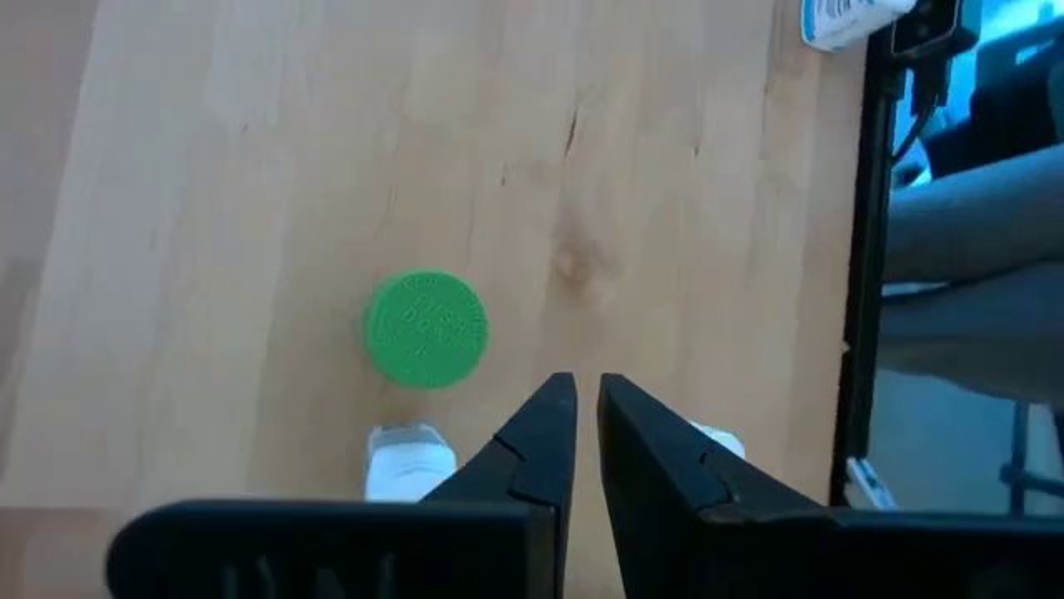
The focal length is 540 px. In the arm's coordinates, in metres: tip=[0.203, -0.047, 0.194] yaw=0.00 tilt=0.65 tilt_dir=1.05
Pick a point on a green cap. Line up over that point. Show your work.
Green cap: pixel (426, 330)
Spot straight below the gripper: (430, 410)
Gap right in the image ≈ -0.018 m
Gap up in the image ≈ 0.028 m
Image right, in the arm's axes = (cos(yaw), sin(yaw)) = (cos(0.00), sin(0.00)) = (1.000, 0.000)
Image up, in the arm's axes = (-sin(yaw), cos(yaw)) = (0.000, 1.000)
Move = gap right * image right + gap up * image up = -0.018 * (1.000, 0.000) + 0.028 * (0.000, 1.000) = (-0.018, 0.028) m
Goal = tip + move = (0.203, -0.047) + (-0.018, 0.028) = (0.185, -0.019) m
Length of the move = sqrt((-0.018)^2 + 0.028^2) = 0.033 m
Lined up to begin with (within 0.02 m)? 0.033 >= 0.02, so no
